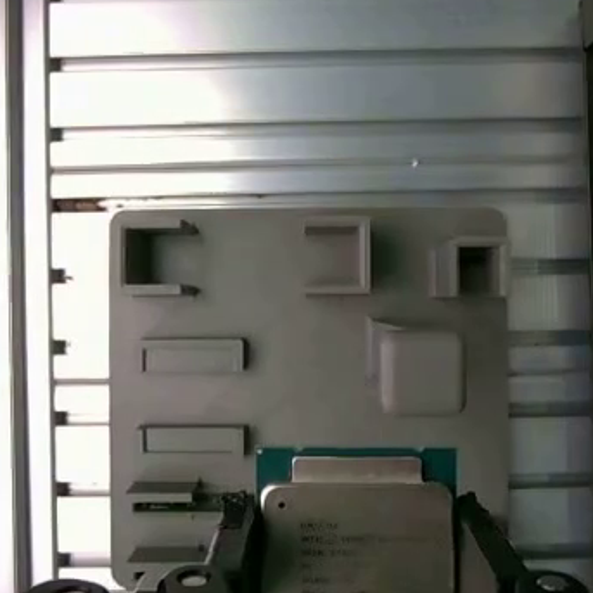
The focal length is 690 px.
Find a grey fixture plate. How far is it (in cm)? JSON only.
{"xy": [312, 308], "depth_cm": 37.4}
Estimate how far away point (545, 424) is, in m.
0.38
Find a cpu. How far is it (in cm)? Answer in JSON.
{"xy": [357, 567], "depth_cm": 14.9}
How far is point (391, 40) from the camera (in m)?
0.38
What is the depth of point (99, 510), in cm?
38.2
